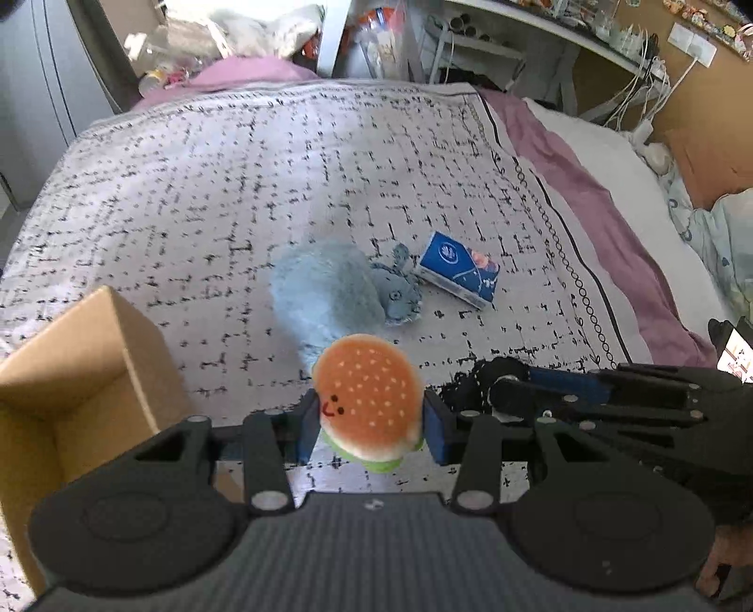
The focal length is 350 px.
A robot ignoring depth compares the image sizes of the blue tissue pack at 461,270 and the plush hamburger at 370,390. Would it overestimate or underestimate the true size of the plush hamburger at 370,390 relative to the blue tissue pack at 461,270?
overestimate
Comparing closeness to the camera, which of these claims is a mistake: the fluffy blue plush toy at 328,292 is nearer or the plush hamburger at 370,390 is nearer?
the fluffy blue plush toy is nearer
